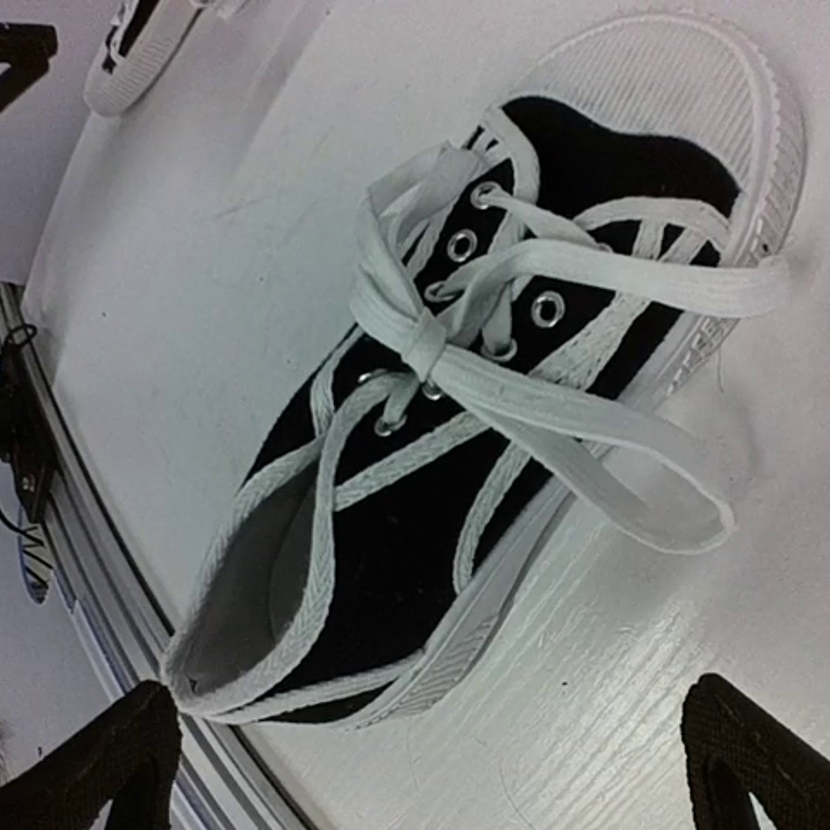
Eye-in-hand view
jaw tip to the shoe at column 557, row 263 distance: 0.091 m
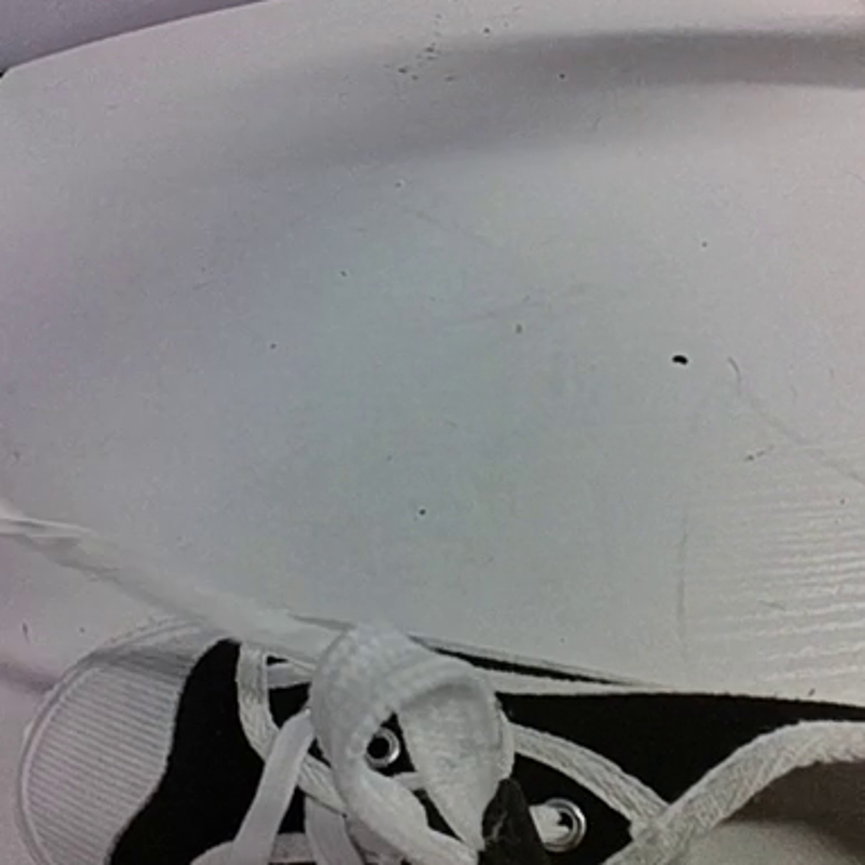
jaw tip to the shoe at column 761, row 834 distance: 0.069 m
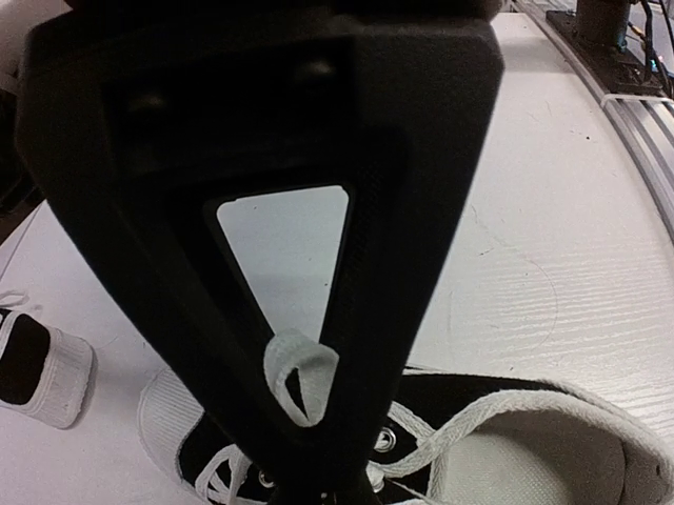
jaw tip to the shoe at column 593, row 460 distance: 0.110 m
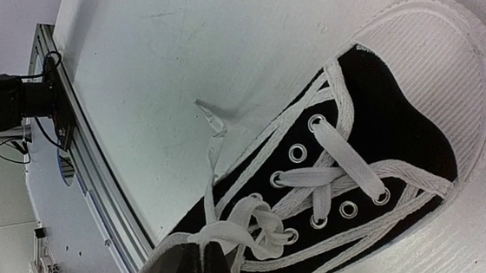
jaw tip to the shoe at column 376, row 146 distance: 0.078 m
